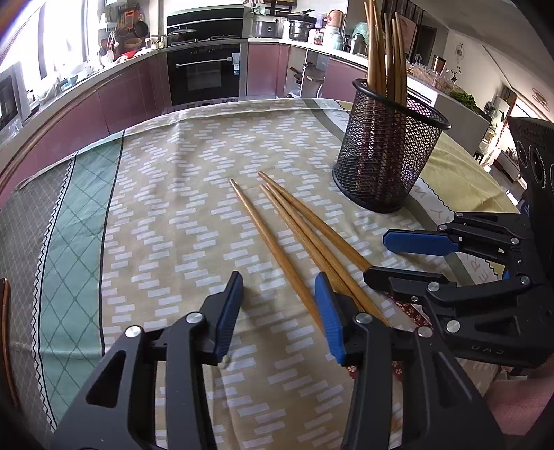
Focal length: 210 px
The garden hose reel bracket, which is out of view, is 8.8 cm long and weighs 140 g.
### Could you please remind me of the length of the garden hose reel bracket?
8.8 cm

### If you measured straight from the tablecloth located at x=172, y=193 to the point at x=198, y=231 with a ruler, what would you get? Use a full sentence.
The 3D distance between the tablecloth located at x=172, y=193 and the point at x=198, y=231 comes to 5.0 centimetres.

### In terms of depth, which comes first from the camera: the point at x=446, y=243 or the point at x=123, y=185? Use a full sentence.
Looking at the point at x=446, y=243 and the point at x=123, y=185, what sits nearer the lens is the point at x=446, y=243.

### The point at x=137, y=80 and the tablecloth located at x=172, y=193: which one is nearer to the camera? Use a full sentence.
Looking at the point at x=137, y=80 and the tablecloth located at x=172, y=193, the camera sits closer to the tablecloth located at x=172, y=193.

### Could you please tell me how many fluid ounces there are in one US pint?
There are 16 US fluid ounces in one US pint.

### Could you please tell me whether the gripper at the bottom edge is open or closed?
The gripper is open.

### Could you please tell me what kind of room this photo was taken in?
A kitchen

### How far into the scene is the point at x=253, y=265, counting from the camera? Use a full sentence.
In this image, the depth of the point at x=253, y=265 is roughly 13.6 centimetres.

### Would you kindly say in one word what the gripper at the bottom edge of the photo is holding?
Nothing

